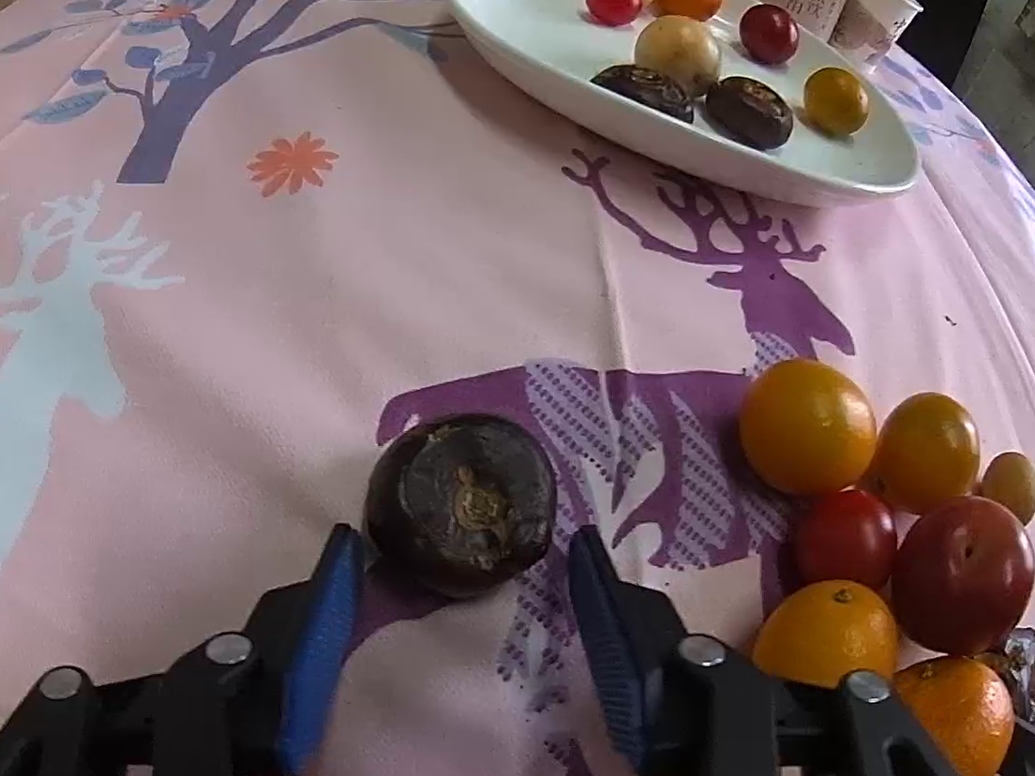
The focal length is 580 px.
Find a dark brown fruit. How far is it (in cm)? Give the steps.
Location: (458, 501)
Edges: (375, 548), (548, 461)
Size in pixels = √((548 − 375)² + (548 − 461)²) = 194 px
Physical size ≈ 4.0 cm
Depth = focal length × physical size / size in pixels = 580 × 4.0 / 194 = 12.0 cm
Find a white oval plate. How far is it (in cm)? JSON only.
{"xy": [527, 6], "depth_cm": 26.0}
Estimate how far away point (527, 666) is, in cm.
11.7
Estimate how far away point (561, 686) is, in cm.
11.5
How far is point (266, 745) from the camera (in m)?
0.06
